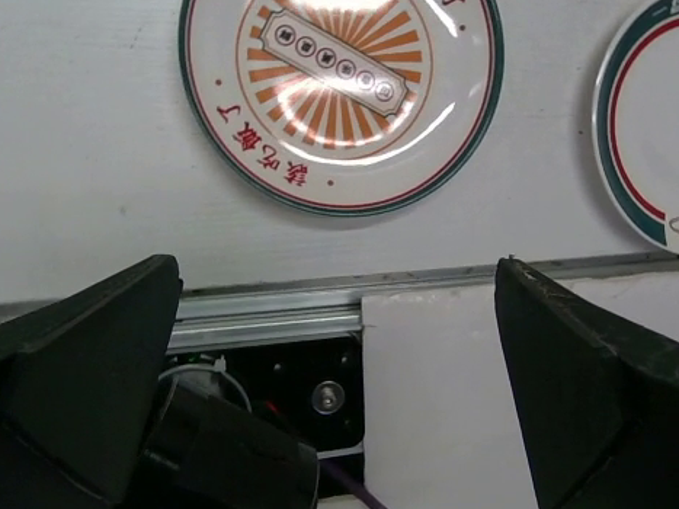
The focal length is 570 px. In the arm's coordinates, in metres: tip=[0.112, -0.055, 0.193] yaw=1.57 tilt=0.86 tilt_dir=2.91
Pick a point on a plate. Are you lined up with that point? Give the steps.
Plate: pixel (343, 44)
Spot straight below the gripper: (264, 217)
Gap right in the picture ≈ 0.044 m
Gap up in the picture ≈ 0.097 m
Picture right, in the arm's axes = (cos(yaw), sin(yaw)) = (cos(1.57), sin(1.57)) = (0.001, 1.000)
Picture up, in the arm's axes = (-sin(yaw), cos(yaw)) = (-1.000, 0.001)
Move = gap right * picture right + gap up * picture up = 0.044 * (0.001, 1.000) + 0.097 * (-1.000, 0.001) = (-0.097, 0.044) m
Goal = tip + move = (0.112, -0.055) + (-0.097, 0.044) = (0.015, -0.011) m
Length of the move = sqrt((-0.097)^2 + 0.044^2) = 0.107 m
Lined up (within 0.02 m)? 0.107 >= 0.02, so no
